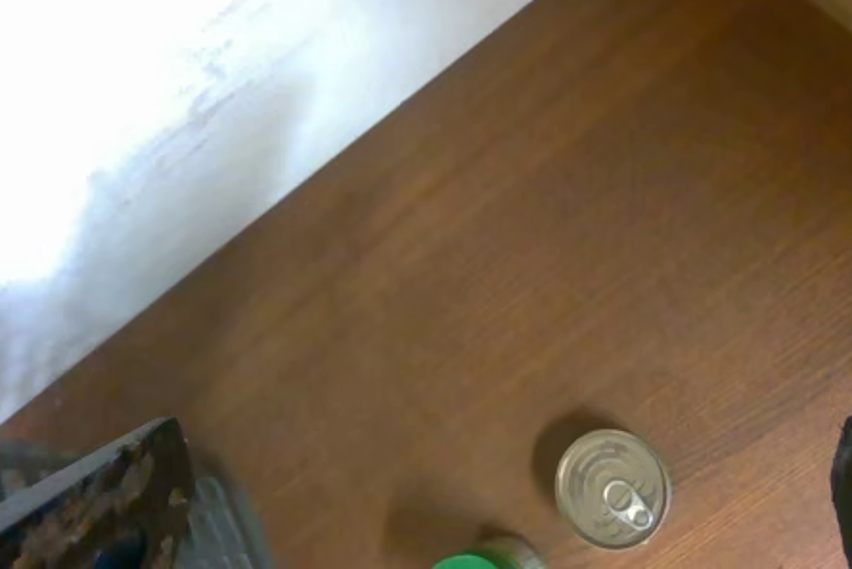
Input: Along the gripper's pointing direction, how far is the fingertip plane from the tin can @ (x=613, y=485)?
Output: 23.1 centimetres along the approach axis.
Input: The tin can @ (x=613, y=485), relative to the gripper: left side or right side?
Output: Should be right.
